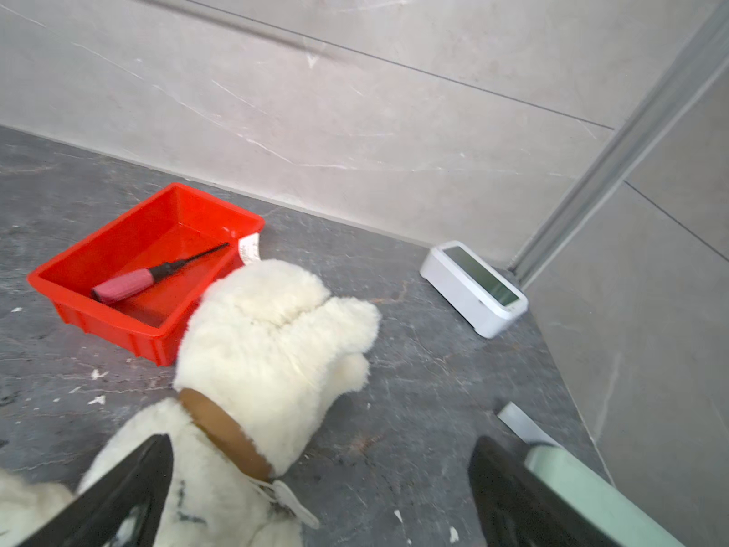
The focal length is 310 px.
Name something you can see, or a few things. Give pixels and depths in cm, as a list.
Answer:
- plush [273,322]: 22.2 cm
- bin [111,327]: 22.4 cm

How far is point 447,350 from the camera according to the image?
397mm

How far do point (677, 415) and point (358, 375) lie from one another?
1.168ft

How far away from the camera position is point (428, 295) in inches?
18.00

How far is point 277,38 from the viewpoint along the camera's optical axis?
40.2cm

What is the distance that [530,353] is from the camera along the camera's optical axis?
0.443 meters

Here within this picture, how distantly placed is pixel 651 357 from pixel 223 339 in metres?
0.485

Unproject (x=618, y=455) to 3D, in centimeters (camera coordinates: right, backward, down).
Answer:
(30.5, -41.8, 20.6)

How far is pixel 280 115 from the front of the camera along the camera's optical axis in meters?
0.459

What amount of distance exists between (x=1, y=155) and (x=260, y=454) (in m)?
0.567

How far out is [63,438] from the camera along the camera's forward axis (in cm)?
21.0

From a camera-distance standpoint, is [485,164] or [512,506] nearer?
[512,506]

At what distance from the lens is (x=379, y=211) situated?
1.815 ft

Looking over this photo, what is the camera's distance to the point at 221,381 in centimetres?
19.1

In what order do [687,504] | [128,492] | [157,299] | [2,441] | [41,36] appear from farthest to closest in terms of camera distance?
1. [41,36]
2. [687,504]
3. [157,299]
4. [2,441]
5. [128,492]

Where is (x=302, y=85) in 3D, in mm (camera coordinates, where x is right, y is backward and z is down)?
(-92, -436, -257)

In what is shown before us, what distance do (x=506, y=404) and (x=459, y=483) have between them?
0.115 meters

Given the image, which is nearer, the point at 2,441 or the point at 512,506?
the point at 512,506
